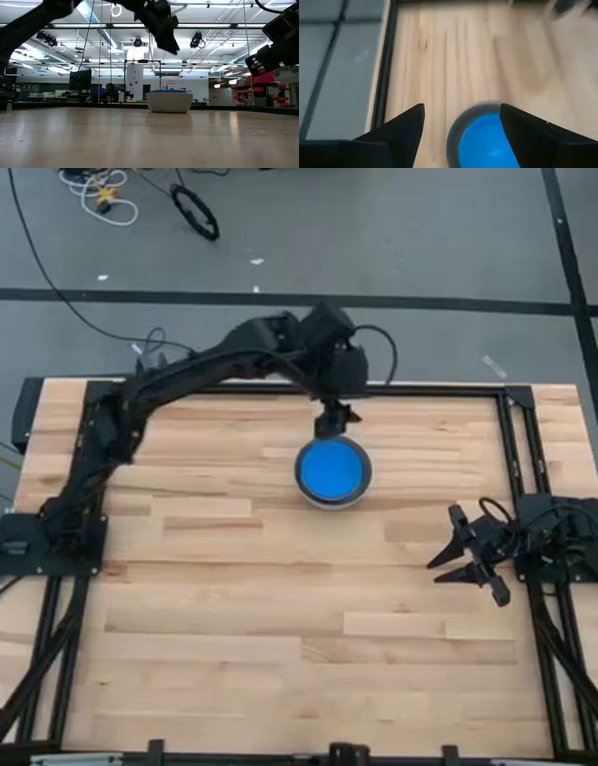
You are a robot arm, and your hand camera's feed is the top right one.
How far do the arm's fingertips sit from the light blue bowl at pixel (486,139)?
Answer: Estimated at 7.1 inches.
